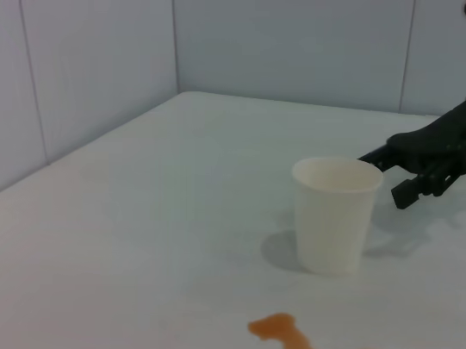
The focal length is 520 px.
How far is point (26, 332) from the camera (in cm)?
35.0
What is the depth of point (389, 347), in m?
0.35
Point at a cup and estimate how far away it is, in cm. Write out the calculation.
Location: (336, 213)
Edge pixels: (337, 157), (337, 275)
Size in pixels = 275 - 157 = 118 px
Physical size ~ 9.7 cm
Depth = focal length * physical size / size in pixels = 520 * 9.7 / 118 = 42.7 cm
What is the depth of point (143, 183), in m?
0.57
